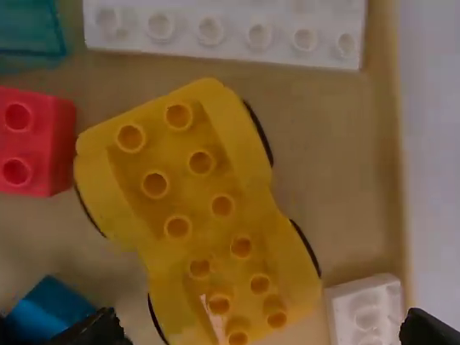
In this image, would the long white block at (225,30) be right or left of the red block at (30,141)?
right

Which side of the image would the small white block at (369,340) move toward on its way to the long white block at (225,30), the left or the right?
left

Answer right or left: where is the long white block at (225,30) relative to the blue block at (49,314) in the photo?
right

